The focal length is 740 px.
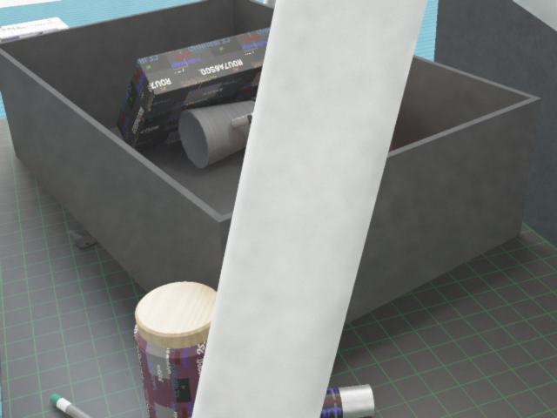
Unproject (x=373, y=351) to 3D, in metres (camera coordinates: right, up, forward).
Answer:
(0.090, -0.135, 0.699)

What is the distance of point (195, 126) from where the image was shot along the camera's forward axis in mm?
1056

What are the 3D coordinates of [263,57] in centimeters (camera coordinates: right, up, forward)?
(-2.1, 20.9, 102.1)

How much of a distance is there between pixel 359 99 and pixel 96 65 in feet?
2.886

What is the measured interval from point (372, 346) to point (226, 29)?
27.11 inches

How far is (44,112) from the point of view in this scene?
893 millimetres

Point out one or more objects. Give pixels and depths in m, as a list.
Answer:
- jar (173,346): 0.553 m
- box (189,85): 0.959 m
- cup (214,131): 0.992 m
- key (82,240): 0.881 m

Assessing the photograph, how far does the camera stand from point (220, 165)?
40.90 inches

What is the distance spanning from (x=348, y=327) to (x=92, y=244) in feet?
1.091

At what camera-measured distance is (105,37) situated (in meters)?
1.098

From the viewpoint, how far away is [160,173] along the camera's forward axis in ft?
2.166

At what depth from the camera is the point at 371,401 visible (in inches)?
24.18

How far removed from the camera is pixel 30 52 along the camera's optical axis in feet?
3.415

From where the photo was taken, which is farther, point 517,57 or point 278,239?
point 517,57

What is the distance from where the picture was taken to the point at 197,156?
105.2cm

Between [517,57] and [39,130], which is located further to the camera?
[517,57]

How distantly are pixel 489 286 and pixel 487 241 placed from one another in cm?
6.9

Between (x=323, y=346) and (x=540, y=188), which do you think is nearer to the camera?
(x=323, y=346)
